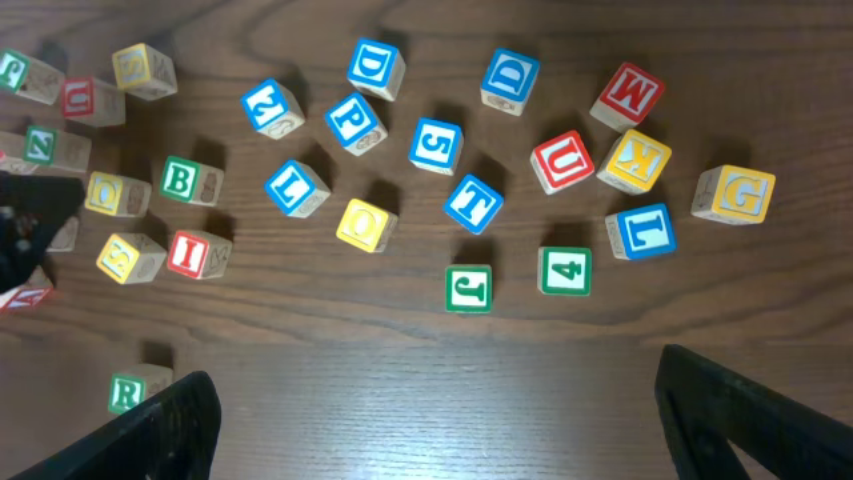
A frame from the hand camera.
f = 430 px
Query: Suppose the wooden cube @ (143, 67) were carried across to the other side of the gripper. Would the gripper then be to the left of it, as the camera sees it? Return JSON.
Result: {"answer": "yes"}
Query: From the camera's view, which of left or right makes the statement 'the yellow cube @ (368, 224) lies to the ___ of the wooden cube @ (143, 67)' untrue? Return JSON.
Result: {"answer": "left"}
